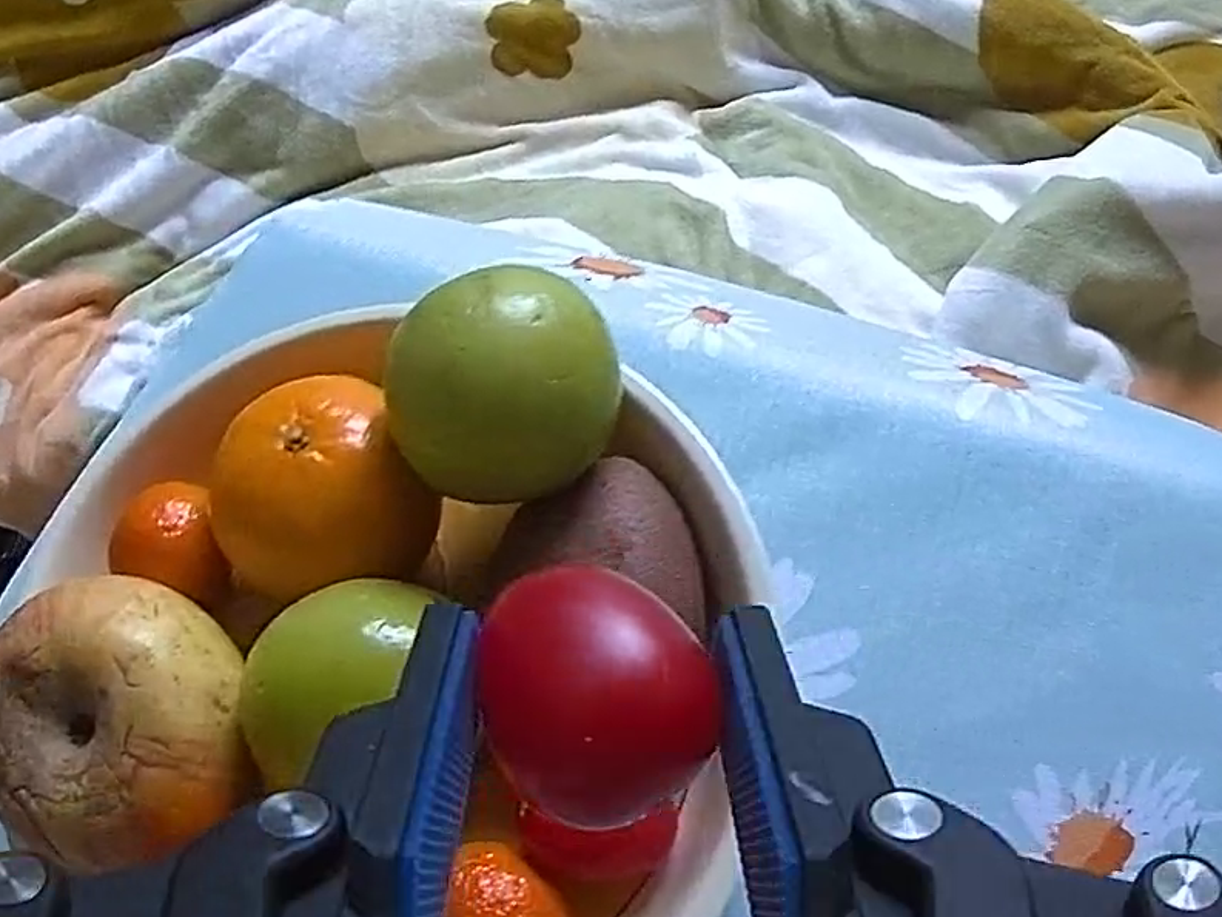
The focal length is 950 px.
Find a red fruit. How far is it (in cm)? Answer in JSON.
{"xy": [598, 698], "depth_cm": 10.7}
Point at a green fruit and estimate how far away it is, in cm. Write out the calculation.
Pixel: (504, 366)
Opposite edges: (492, 267), (512, 501)
Size in the image = sqrt((512 - 492)^2 + (501 - 267)^2) = 235 px
Physical size: about 5.0 cm
Distance from the camera = focal length * physical size / size in the image = 950 * 5.0 / 235 = 20.2 cm
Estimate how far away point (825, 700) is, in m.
0.211
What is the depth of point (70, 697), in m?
0.174
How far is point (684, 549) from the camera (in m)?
0.203
